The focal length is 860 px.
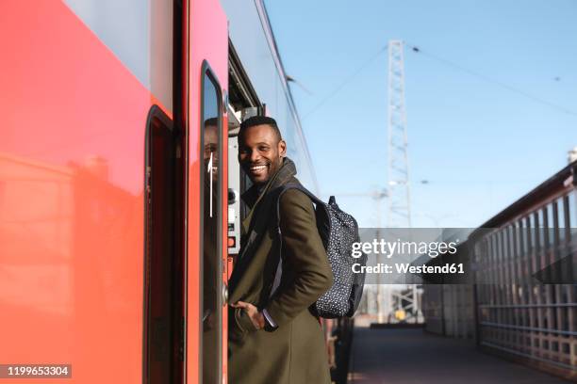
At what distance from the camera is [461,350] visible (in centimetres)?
1853

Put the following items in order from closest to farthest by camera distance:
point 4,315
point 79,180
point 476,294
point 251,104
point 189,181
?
1. point 4,315
2. point 79,180
3. point 189,181
4. point 251,104
5. point 476,294

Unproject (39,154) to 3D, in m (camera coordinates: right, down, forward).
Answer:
(-0.46, -0.07, 1.57)

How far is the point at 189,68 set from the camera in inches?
96.5

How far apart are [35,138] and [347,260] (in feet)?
5.35

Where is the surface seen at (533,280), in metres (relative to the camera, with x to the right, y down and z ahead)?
(3.87, 1.41, 13.56)

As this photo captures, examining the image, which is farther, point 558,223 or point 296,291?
point 558,223

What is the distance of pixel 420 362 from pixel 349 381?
3.42m

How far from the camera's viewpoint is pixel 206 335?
261cm

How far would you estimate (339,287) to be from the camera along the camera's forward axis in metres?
2.94

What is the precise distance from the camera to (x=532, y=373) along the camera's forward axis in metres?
12.6

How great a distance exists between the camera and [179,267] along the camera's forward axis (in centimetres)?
242

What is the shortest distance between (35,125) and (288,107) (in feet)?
17.0

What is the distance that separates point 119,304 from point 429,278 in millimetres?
6468

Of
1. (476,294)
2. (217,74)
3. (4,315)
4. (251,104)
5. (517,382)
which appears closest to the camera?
(4,315)

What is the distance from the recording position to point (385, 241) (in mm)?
6199

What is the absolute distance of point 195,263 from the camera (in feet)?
8.02

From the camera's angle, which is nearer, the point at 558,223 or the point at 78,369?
the point at 78,369

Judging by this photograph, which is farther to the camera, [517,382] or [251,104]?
[517,382]

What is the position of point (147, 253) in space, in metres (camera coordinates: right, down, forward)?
(-0.36, 0.16, 2.16)

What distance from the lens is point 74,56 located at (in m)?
1.76

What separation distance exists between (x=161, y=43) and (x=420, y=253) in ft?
16.2

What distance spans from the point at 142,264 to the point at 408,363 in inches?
514
